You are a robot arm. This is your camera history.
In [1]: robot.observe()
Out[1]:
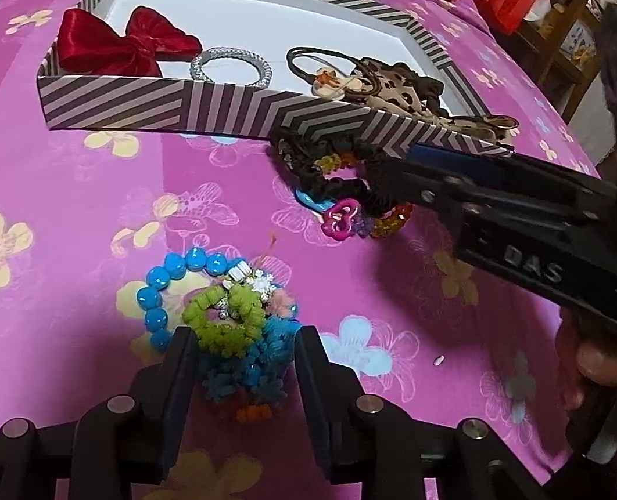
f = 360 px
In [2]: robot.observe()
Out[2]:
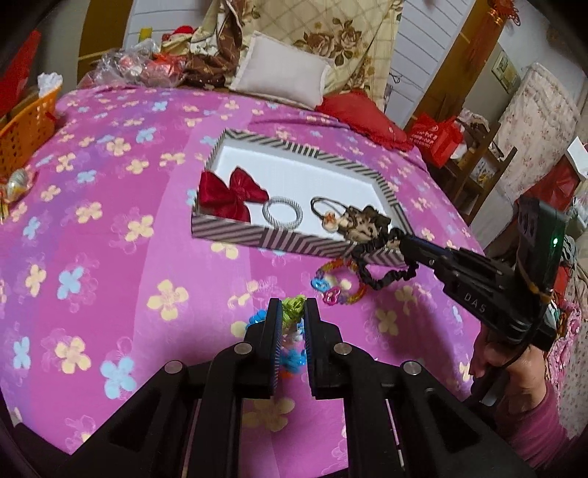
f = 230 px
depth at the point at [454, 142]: 951 mm
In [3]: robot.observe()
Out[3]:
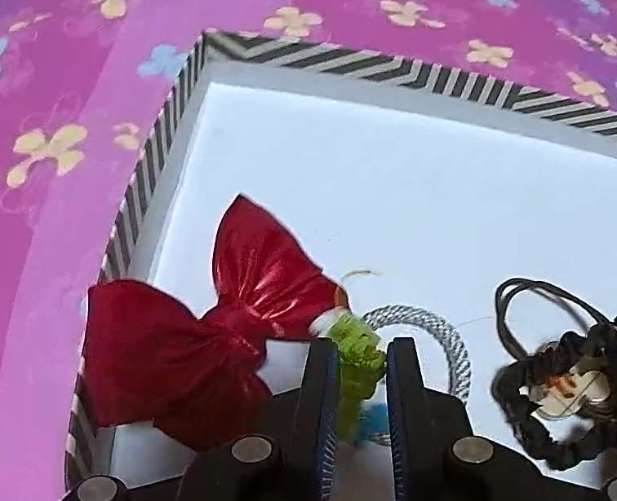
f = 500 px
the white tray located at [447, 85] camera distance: 259 mm
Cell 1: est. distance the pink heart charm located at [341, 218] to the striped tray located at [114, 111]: 129 mm
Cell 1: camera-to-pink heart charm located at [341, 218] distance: 180 mm
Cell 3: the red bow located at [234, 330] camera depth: 173 mm
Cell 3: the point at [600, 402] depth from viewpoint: 178 mm
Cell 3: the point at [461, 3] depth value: 375 mm
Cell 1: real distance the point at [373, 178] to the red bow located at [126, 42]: 168 mm
